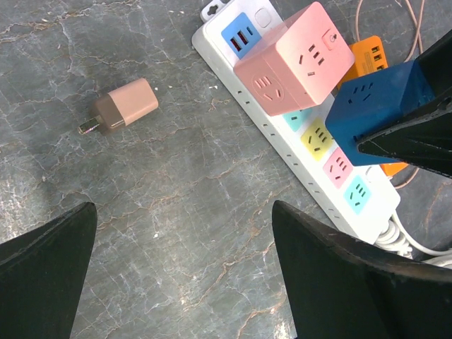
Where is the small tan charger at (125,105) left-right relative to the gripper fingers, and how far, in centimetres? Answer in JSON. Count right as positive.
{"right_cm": -4.3}
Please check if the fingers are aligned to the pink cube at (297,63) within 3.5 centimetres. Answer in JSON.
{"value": false}
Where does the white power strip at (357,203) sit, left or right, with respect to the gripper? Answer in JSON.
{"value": "right"}
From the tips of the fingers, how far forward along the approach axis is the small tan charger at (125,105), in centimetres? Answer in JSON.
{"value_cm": 9.8}
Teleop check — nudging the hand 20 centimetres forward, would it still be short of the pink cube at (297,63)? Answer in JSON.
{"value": false}
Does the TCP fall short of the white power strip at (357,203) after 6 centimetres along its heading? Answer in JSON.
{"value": true}
